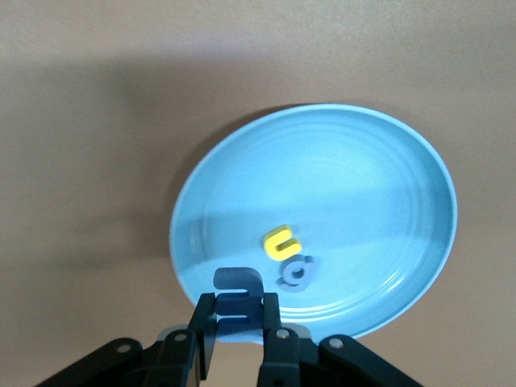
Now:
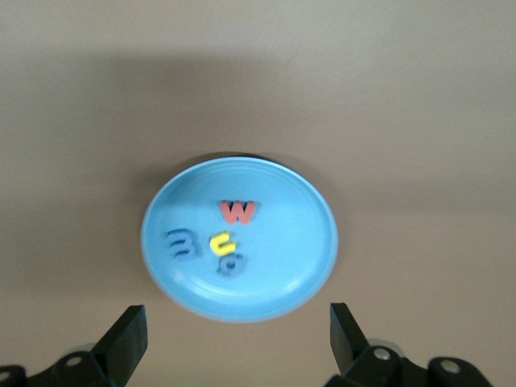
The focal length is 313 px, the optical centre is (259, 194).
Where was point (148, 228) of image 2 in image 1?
[177, 235]
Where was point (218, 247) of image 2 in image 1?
[277, 249]
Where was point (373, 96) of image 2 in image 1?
out of view
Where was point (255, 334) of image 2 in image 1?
hidden
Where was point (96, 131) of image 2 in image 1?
[81, 97]
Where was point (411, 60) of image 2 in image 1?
out of view
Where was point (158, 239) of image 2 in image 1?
[192, 248]
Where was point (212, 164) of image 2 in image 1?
[264, 125]
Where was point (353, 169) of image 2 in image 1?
[469, 109]
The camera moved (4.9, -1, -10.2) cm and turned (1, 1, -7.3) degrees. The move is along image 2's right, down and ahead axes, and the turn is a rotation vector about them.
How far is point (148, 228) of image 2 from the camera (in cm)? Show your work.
Same point in image 1: (177, 235)
Lens distortion: small
With the camera's turn undone = (177, 235) rotated by (-1, -1, 7.3) degrees = (166, 230)
Shift in x = 166 − 148 = 18 px
Pixels from centre = 166 − 259 = -93 px
Depth = (focal length × move right − pixels from centre × move ahead) ÷ shift = (313 × 4.9 − (-93) × (-10.2)) ÷ 18 = (1533.7 − 948.6) ÷ 18 = 585.1 ÷ 18 = 32.5 cm
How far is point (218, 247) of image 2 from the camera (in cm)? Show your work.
Same point in image 1: (277, 249)
Lens distortion: small
With the camera's turn undone = (277, 249) rotated by (-1, -1, 7.3) degrees = (264, 256)
Shift in x = 264 − 218 = 46 px
Pixels from centre = 264 − 259 = 5 px
Depth = (focal length × move right − pixels from centre × move ahead) ÷ shift = (313 × 4.9 − 5 × (-10.2)) ÷ 46 = (1533.7 − (-51)) ÷ 46 = 1584.7 ÷ 46 = 34.5 cm
